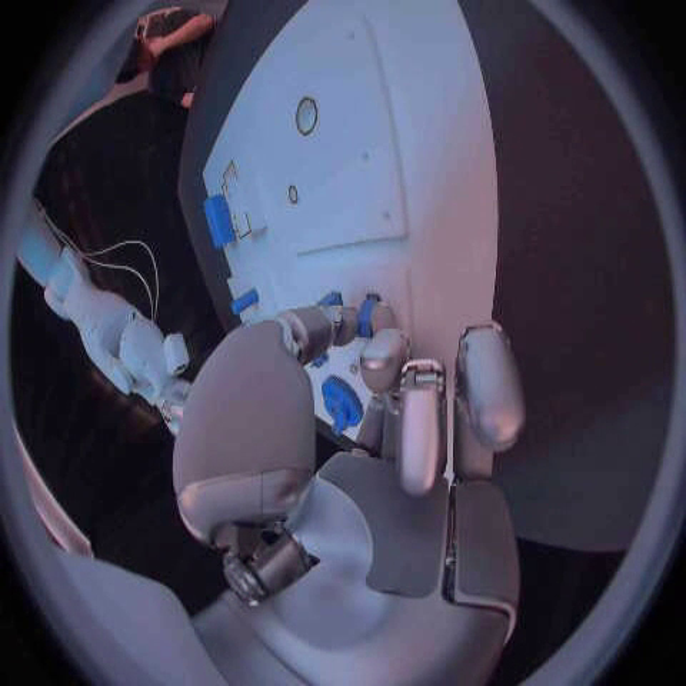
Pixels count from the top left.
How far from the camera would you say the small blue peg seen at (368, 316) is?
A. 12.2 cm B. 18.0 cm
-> A
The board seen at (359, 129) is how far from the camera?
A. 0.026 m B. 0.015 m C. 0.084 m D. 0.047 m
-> C
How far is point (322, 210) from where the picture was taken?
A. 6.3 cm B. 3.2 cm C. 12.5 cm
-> C
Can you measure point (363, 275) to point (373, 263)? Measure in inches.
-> 0.4 in
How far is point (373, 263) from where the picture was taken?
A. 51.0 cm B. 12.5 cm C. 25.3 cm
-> B
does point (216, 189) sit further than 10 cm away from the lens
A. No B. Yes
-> B
